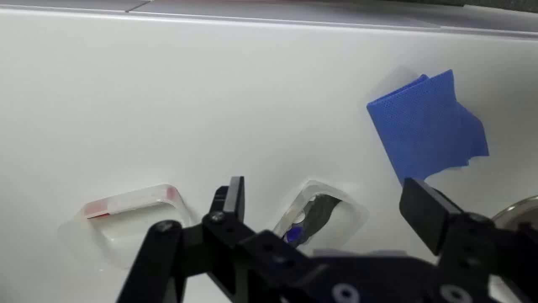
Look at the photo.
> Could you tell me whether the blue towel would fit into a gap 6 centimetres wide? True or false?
False
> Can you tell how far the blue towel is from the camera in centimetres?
About 45.1 centimetres
